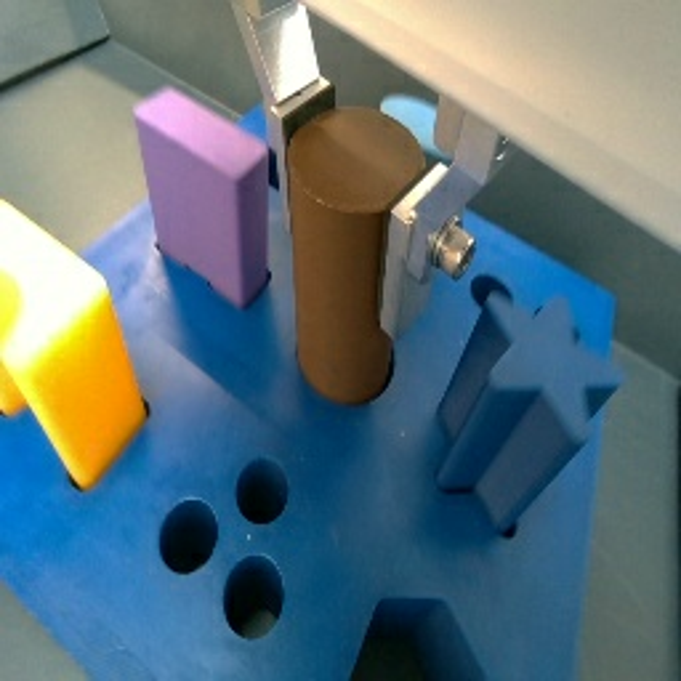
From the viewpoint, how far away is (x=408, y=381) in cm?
17.9

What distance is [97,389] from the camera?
5.03 inches

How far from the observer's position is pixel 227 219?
0.162 meters

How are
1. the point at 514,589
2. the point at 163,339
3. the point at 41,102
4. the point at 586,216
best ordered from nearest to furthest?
the point at 514,589 < the point at 163,339 < the point at 586,216 < the point at 41,102

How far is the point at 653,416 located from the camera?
25.2 cm

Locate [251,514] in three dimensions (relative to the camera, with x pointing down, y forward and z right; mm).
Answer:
(56, 176, -35)

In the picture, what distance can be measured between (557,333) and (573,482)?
0.199 ft

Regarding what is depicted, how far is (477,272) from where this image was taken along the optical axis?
0.219 metres

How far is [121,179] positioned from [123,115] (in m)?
0.065

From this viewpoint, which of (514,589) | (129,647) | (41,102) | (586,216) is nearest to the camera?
(129,647)

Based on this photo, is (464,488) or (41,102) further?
(41,102)

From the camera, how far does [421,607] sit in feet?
0.470

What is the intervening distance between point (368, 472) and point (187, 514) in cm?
6.7

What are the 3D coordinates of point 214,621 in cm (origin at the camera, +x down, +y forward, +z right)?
(6.4, 12.5, -3.6)

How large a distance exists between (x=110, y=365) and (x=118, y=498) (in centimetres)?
3.6

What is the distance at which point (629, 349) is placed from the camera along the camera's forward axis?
275mm

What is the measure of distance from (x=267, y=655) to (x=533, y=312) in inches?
6.67

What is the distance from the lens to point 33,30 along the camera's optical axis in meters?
0.337

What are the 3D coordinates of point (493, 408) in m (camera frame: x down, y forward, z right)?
(0.015, 0.124, 0.048)

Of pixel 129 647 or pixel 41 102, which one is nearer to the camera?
pixel 129 647

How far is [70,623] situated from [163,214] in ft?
0.396

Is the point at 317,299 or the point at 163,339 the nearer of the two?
the point at 317,299

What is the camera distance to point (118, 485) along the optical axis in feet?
0.464
